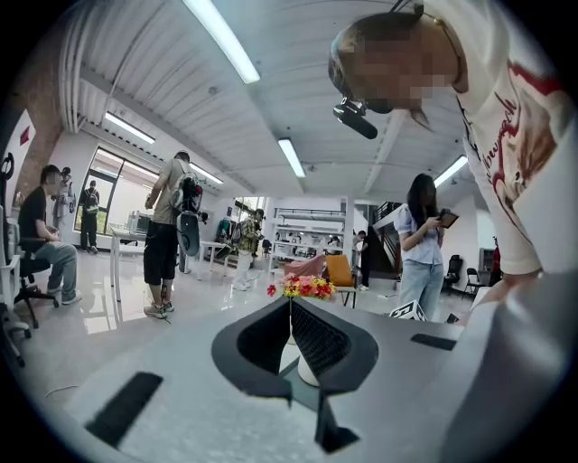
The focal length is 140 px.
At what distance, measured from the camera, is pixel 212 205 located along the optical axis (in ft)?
16.143

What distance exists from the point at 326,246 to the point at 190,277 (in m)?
3.443

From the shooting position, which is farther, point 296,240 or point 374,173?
point 296,240

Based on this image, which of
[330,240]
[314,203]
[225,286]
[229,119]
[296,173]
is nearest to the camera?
[229,119]

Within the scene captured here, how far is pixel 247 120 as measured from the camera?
192.9cm

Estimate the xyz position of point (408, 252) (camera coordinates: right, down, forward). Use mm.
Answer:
(896, 165, 815)

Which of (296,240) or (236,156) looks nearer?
(236,156)

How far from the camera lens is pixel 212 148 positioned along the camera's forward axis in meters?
2.700

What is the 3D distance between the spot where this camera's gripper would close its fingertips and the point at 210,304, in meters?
2.254

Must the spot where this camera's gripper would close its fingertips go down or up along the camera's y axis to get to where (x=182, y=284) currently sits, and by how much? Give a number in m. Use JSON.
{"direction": "down", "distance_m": 0.961}

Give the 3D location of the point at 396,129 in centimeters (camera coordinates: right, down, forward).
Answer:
(156.9, -145.5, 138.3)

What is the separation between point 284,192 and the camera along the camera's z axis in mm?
4618

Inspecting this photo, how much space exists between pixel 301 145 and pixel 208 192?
3.993 metres

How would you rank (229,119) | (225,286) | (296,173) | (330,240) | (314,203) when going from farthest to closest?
(314,203) > (330,240) > (296,173) > (225,286) > (229,119)

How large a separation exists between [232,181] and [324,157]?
9.950 ft

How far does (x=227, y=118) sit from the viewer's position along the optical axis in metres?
1.873

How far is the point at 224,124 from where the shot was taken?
1.994 m

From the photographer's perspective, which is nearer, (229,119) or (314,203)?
(229,119)

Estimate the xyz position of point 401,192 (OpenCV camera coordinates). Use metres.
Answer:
(3.470, -1.179, 3.396)

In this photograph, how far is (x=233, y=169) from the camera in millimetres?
3620

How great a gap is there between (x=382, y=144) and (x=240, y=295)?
373.1cm

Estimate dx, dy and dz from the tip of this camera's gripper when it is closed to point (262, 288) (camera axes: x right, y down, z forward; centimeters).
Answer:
(-54.3, 116.6, 259.2)

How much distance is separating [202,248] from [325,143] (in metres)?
3.155

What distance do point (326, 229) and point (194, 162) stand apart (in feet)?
13.680

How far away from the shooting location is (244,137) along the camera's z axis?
2371 millimetres

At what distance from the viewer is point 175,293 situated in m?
1.715

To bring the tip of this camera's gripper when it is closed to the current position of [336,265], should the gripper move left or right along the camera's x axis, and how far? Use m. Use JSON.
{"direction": "right", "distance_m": 0.726}
